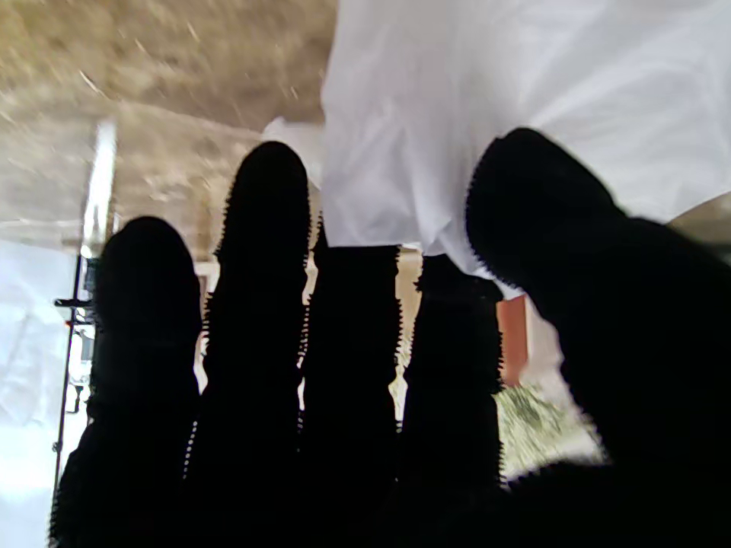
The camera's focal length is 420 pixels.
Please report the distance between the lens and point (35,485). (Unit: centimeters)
125.8 centimeters
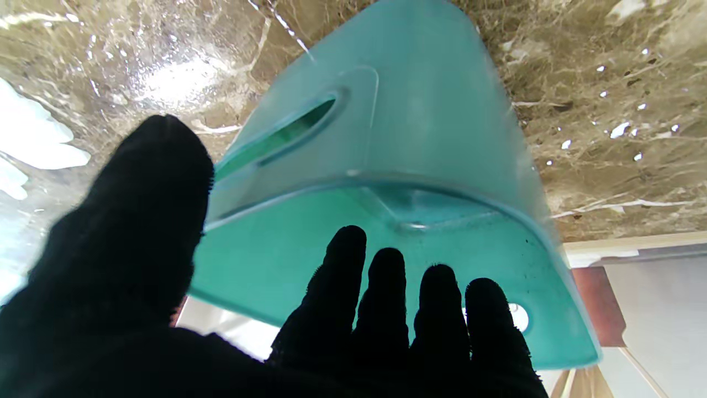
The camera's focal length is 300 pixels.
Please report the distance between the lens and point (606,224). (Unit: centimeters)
32.7 centimeters
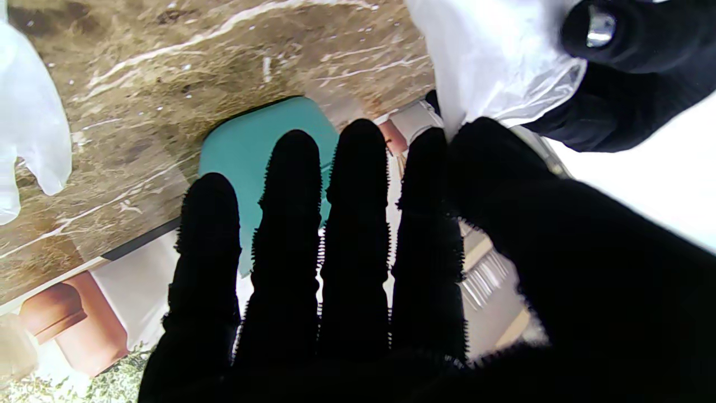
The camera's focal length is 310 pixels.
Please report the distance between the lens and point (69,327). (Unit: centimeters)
47.7 centimeters
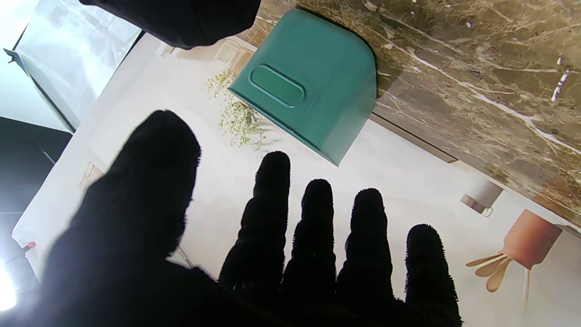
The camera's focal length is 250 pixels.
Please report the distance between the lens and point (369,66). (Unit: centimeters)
31.9 centimeters
